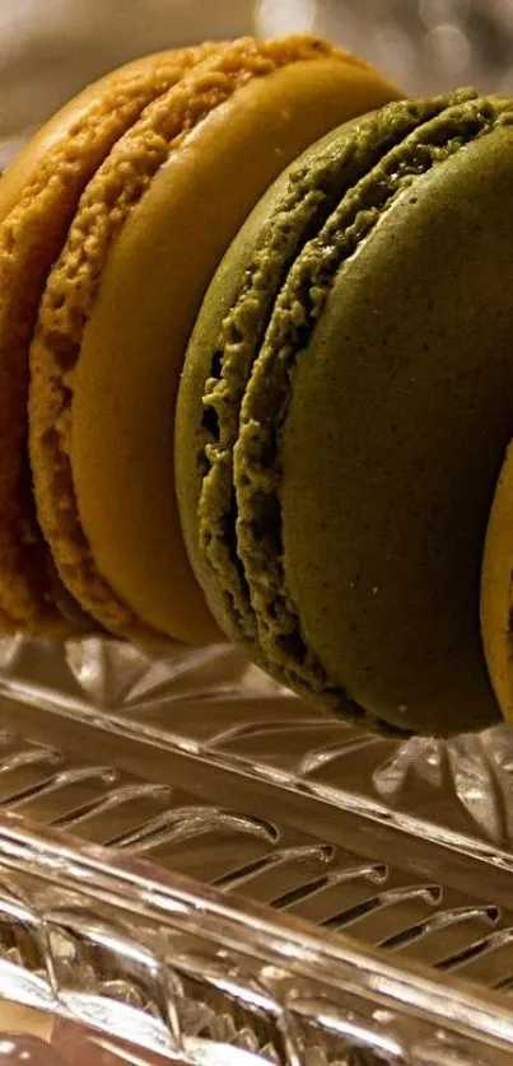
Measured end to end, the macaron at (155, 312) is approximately 0.042 meters.
